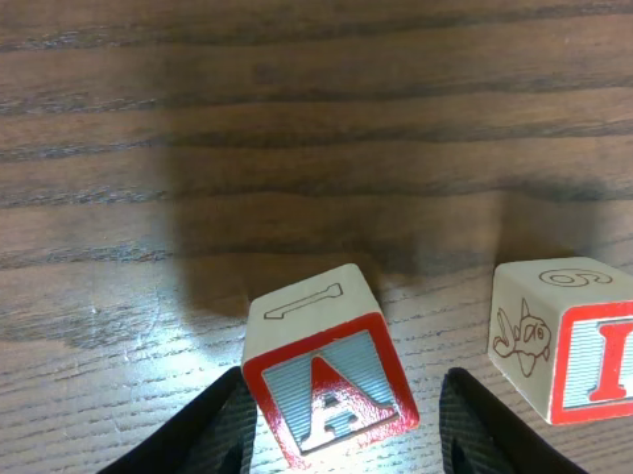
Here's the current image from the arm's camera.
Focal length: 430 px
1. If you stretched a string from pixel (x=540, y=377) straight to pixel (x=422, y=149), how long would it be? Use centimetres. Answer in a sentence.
I'd say 6.1 centimeters.
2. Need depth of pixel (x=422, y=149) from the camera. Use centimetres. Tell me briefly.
Roughly 10.6 centimeters.
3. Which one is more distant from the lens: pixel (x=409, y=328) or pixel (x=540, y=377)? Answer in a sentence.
My answer is pixel (x=409, y=328).
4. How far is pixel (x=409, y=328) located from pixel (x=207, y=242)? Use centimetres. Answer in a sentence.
The distance is about 5.9 centimeters.
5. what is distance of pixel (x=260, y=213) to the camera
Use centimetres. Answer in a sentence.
The depth is 10.6 centimeters.
